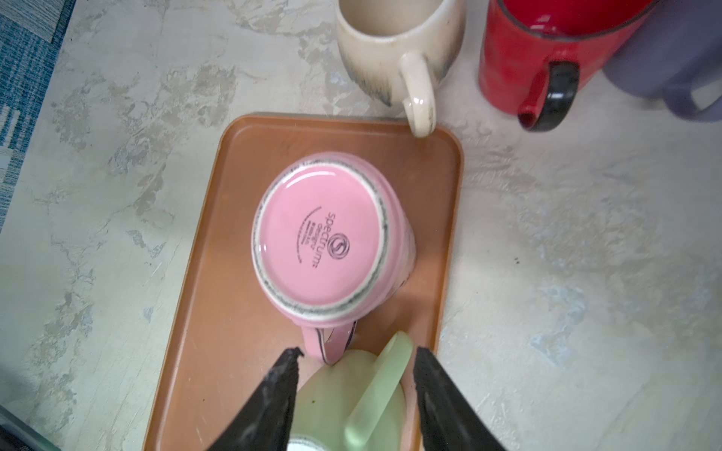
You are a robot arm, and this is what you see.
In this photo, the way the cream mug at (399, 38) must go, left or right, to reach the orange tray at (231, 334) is left.
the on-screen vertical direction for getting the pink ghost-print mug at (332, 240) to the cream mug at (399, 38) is up
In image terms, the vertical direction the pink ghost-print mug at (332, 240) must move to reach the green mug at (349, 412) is down.
